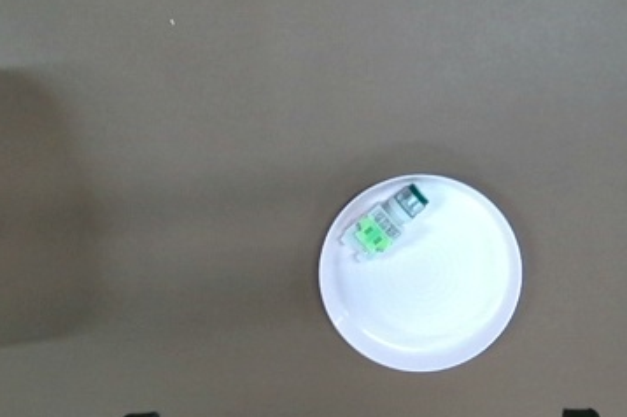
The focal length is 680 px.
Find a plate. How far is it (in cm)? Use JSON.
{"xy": [421, 307], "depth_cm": 63.7}
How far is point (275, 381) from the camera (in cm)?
65.1
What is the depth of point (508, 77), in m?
0.612
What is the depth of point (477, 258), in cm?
62.9
